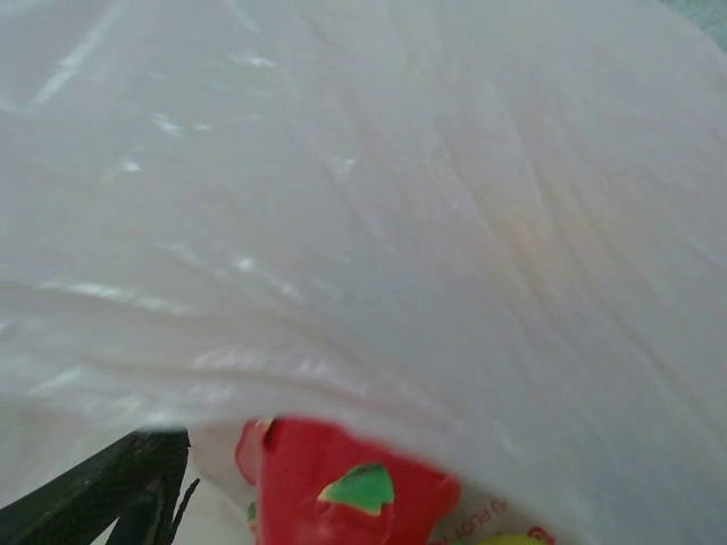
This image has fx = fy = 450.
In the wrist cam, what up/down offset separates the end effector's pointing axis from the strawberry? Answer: Down 2.9 in
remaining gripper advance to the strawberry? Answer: 1.7 in
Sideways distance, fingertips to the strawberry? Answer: Left 0.7 in
